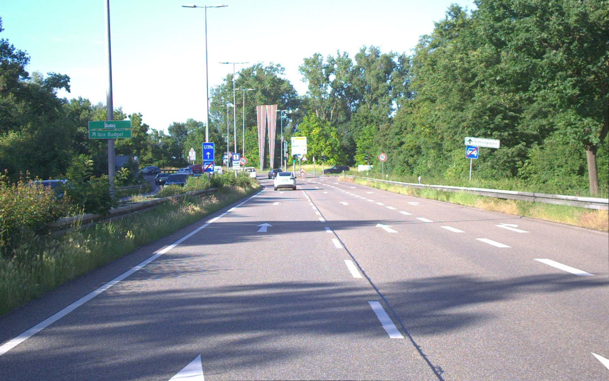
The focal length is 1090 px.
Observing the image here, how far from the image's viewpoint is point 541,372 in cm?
830

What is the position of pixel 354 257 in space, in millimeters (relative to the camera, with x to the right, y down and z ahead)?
(933, 1266, 19405)

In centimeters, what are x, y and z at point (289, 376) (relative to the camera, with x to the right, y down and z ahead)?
(-10, 142, 818)

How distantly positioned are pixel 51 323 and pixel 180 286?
3599mm

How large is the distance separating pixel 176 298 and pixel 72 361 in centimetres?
446

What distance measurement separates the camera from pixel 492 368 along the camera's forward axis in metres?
8.54

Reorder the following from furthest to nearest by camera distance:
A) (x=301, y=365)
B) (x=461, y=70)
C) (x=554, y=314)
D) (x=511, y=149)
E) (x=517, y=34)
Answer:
(x=461, y=70) > (x=511, y=149) > (x=517, y=34) > (x=554, y=314) > (x=301, y=365)

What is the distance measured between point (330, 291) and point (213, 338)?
4284 millimetres

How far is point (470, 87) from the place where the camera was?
215 feet

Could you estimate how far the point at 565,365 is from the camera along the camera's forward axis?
28.3 ft

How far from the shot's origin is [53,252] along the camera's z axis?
49.3 feet

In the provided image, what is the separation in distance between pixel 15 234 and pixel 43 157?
61.7 meters

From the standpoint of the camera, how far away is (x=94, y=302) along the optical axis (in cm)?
1269

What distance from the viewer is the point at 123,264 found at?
17.8m

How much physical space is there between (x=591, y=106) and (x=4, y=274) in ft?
78.6

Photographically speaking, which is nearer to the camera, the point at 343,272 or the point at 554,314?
the point at 554,314

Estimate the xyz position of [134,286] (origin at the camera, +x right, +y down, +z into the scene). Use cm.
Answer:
(-223, 132, 1442)

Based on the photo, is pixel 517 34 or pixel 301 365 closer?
pixel 301 365

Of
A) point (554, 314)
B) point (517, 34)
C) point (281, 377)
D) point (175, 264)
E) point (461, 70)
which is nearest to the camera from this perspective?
point (281, 377)

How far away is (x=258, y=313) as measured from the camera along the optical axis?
38.5 ft

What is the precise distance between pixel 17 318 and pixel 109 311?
1.02 meters

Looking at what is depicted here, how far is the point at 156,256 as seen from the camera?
765 inches
